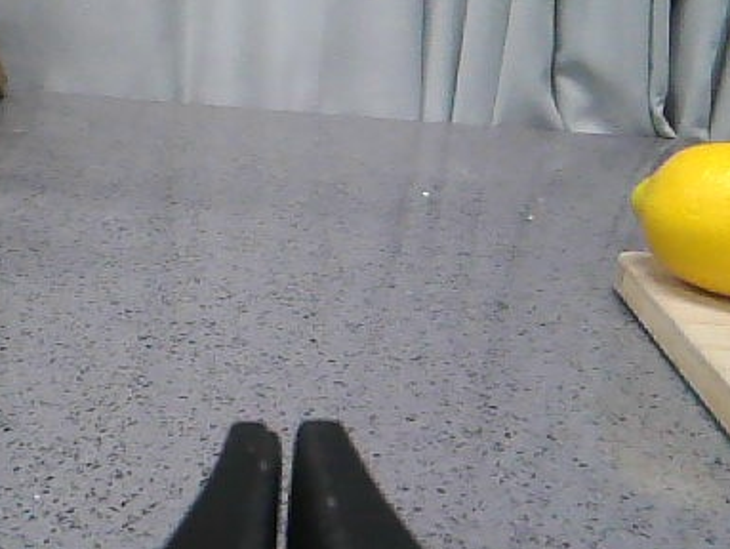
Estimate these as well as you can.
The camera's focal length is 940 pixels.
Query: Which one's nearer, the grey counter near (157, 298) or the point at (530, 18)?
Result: grey counter near (157, 298)
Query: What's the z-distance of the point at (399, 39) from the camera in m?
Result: 0.746
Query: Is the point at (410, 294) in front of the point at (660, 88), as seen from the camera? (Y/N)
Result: Y
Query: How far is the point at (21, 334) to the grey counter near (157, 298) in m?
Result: 0.063
